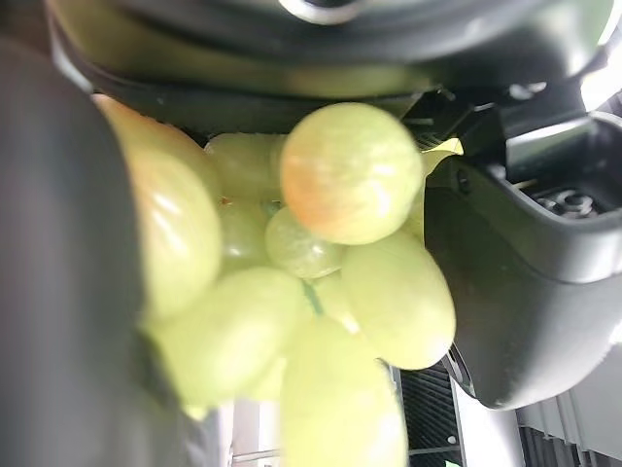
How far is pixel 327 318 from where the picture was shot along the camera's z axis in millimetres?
74

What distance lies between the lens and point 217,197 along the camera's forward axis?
2.89 inches

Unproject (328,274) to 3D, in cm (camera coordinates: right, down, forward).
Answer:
(0.0, 0.8, 7.5)

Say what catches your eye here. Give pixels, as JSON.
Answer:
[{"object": "grapes", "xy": [341, 176]}]

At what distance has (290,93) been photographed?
5.4cm

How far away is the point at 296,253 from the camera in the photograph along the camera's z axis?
0.070m

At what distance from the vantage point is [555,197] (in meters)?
0.052

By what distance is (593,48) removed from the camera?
0.149 ft

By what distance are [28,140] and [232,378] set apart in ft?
0.191

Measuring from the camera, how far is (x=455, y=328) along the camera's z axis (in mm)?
73

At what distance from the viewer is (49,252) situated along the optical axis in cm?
5.2

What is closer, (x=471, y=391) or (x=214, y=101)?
(x=214, y=101)

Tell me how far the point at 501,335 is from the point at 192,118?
0.259 feet

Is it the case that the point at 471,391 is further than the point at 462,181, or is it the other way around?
the point at 471,391

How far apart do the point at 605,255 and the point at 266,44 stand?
60 mm

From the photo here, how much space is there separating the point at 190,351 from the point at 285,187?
40 mm

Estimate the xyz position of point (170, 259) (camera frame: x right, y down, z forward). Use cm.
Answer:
(-3.3, 0.4, 6.0)
